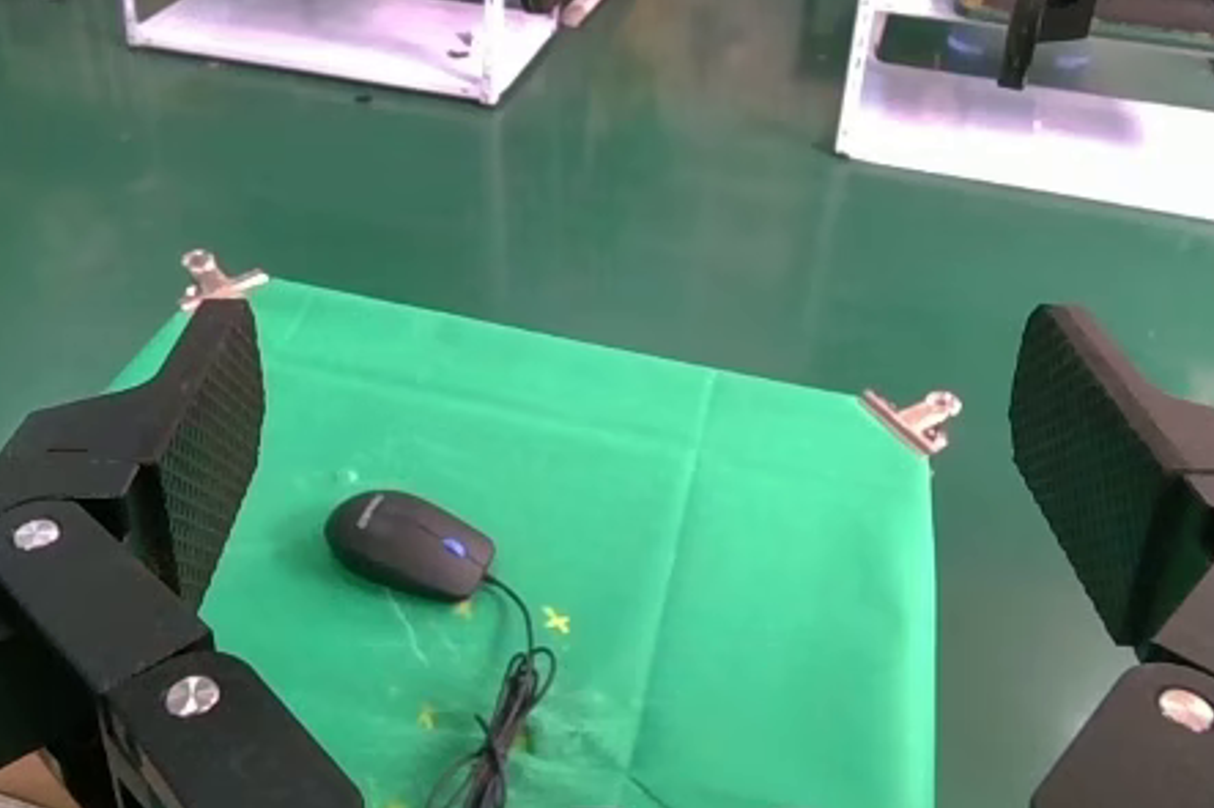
**Question:** Is the mouse narrower than a width of 10 cm?
**Answer:** Yes.

**Question:** Picture the camera frozen in place: which way must the mouse move to reach the horizontal centre of the image?
**Answer:** right

